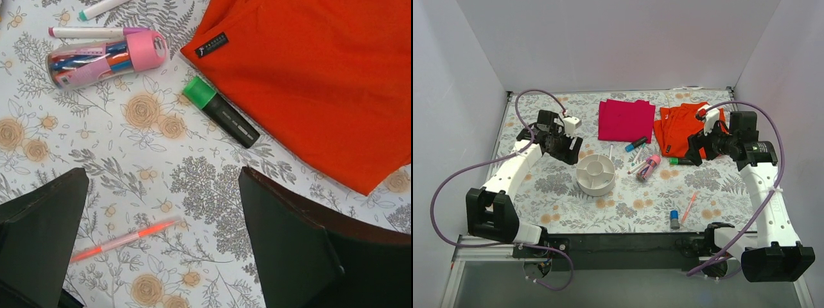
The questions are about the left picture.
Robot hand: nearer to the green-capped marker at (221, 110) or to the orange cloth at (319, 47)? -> It's the green-capped marker.
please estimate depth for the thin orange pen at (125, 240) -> I'd say 0.359 m.
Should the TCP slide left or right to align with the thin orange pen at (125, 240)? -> Easy: left.
